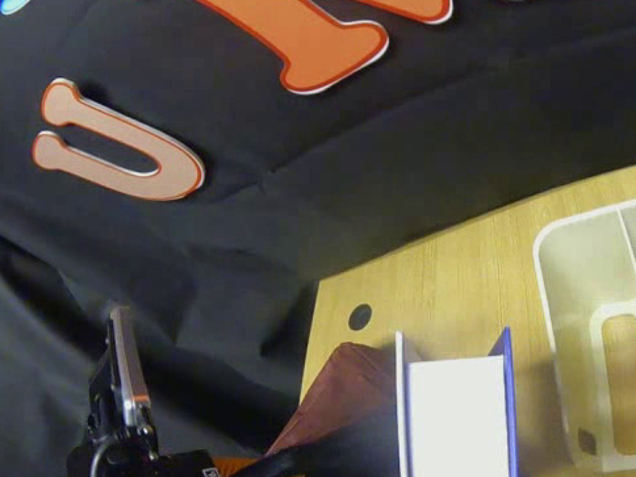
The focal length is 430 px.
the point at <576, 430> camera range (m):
0.276
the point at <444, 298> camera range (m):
0.631
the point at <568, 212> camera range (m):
0.552
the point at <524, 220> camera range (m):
0.602
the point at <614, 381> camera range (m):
0.353
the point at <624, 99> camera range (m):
0.359
